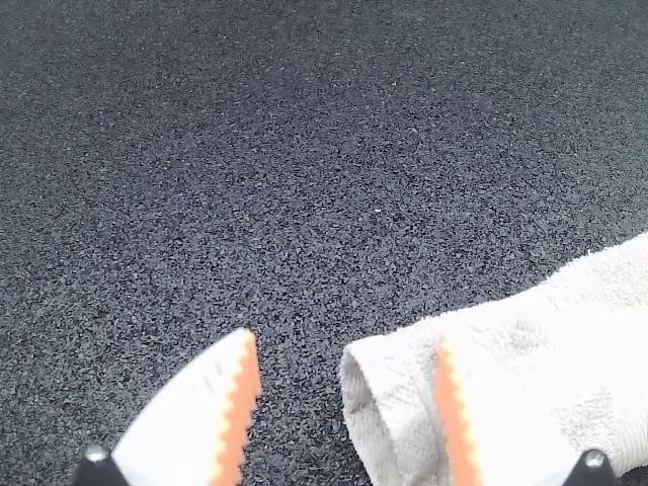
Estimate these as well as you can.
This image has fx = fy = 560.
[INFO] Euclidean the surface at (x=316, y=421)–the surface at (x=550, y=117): 0.212 m
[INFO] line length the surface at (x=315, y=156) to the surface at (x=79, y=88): 0.160 m
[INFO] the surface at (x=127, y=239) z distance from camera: 0.231 m
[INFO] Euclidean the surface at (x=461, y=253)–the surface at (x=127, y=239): 0.148 m
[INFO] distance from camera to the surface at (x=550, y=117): 0.294 m
